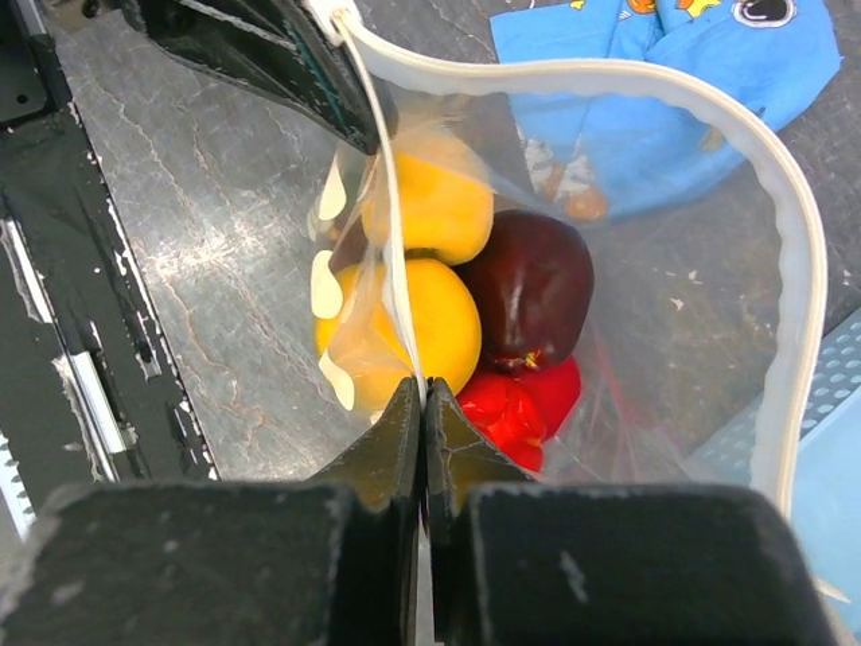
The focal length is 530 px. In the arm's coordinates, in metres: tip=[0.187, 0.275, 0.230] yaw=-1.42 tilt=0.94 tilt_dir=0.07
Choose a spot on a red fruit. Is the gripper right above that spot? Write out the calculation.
Red fruit: at (530, 281)
Spot straight below the gripper: (391, 363)
Gap right in the image ~ 0.060 m
Gap up in the image ~ 0.041 m
Image right, in the arm's axes = (cos(yaw), sin(yaw)) = (cos(-1.42), sin(-1.42)) = (0.150, -0.989)
Image up, in the arm's axes = (-sin(yaw), cos(yaw)) = (0.989, 0.150)
Move = gap right * image right + gap up * image up = 0.060 * (0.150, -0.989) + 0.041 * (0.989, 0.150) = (0.050, -0.053) m
Target = tip + move = (0.187, 0.275) + (0.050, -0.053) = (0.237, 0.222) m
Length of the move = sqrt(0.050**2 + (-0.053)**2) = 0.073 m
Lined up (within 0.02 m)? 0.073 >= 0.02, so no
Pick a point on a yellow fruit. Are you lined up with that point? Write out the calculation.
Yellow fruit: at (450, 306)
Spot straight below the gripper: (391, 363)
Gap right in the image ~ 0.020 m
Gap up in the image ~ 0.028 m
Image right, in the arm's axes = (cos(yaw), sin(yaw)) = (cos(-1.42), sin(-1.42)) = (0.150, -0.989)
Image up, in the arm's axes = (-sin(yaw), cos(yaw)) = (0.989, 0.150)
Move = gap right * image right + gap up * image up = 0.020 * (0.150, -0.989) + 0.028 * (0.989, 0.150) = (0.031, -0.016) m
Target = tip + move = (0.187, 0.275) + (0.031, -0.016) = (0.218, 0.259) m
Length of the move = sqrt(0.031**2 + (-0.016)**2) = 0.035 m
Lined up (within 0.02 m)? 0.035 >= 0.02, so no
